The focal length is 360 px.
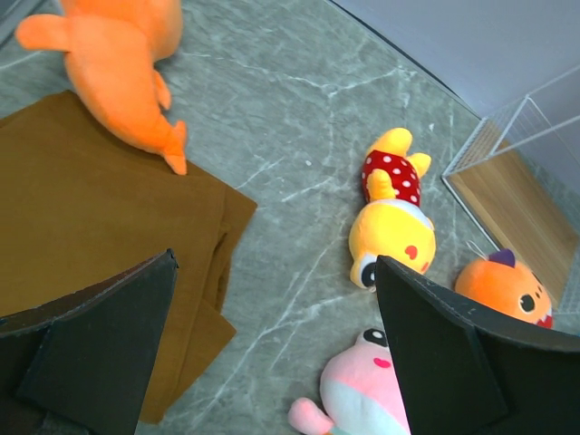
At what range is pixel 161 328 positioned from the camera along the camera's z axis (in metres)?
0.135

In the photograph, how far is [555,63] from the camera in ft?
1.787

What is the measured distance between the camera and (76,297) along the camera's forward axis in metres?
0.095

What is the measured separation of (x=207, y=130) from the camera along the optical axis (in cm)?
40.0

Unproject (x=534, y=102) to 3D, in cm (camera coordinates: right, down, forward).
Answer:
(40.7, -19.4, 58.2)

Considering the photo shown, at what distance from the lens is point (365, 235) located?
0.381 m

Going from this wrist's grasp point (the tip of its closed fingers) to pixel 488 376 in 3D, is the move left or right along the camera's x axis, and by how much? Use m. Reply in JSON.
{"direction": "right", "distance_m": 0.042}

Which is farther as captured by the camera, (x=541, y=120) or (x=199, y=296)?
(x=541, y=120)

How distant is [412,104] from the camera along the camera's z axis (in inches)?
22.33

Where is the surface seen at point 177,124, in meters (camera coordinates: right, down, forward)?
(-0.113, -0.096, 0.357)

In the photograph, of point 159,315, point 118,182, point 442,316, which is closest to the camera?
point 442,316

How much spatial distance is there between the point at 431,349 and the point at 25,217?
0.898 feet

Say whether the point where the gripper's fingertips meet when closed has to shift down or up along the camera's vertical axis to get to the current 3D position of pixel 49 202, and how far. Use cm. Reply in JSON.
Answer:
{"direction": "up", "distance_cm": 3.0}

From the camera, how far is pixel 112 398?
0.320ft

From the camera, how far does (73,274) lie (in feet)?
0.836

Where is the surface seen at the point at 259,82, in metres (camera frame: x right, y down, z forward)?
(-0.037, -0.174, 0.448)

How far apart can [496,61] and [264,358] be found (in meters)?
0.579

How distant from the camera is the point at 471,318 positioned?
81mm

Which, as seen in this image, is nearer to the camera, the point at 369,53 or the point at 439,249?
the point at 439,249

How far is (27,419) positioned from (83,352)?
0.053ft

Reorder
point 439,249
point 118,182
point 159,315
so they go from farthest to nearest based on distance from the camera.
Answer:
point 439,249 → point 118,182 → point 159,315

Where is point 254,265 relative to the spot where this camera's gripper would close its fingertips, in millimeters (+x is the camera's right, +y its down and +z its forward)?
(-31, 31, 235)

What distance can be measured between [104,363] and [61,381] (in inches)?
0.72

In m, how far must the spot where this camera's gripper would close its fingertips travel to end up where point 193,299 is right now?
0.159

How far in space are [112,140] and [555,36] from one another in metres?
0.612

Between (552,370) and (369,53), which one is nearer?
(552,370)

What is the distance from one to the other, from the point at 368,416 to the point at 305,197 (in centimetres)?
24.2
